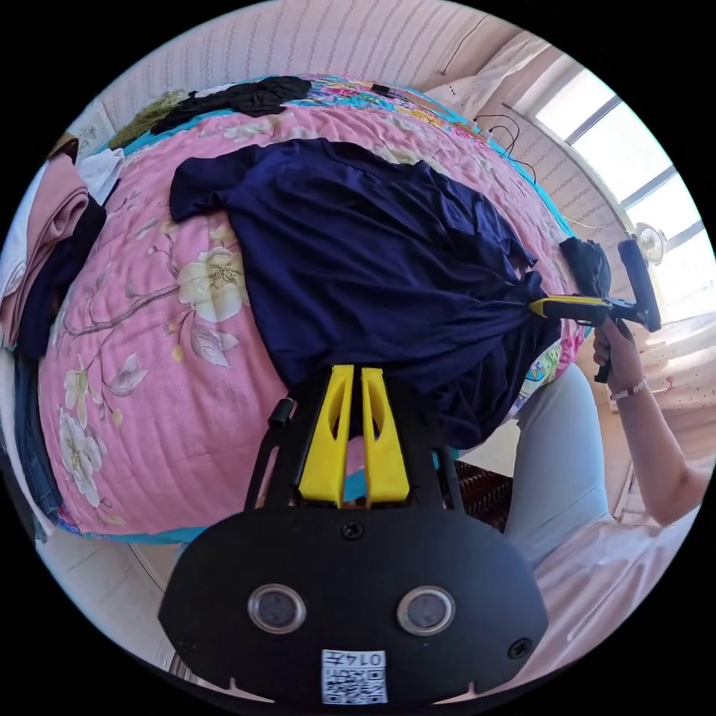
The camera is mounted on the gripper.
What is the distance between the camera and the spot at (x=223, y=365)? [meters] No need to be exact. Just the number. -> 0.14
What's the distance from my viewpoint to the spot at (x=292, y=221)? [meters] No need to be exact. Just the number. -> 0.17
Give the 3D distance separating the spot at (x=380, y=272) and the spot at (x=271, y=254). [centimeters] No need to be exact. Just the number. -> 10
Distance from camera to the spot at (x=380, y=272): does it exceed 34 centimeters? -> no
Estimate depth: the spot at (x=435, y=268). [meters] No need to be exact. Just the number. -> 0.20
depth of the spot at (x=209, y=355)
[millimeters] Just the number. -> 137
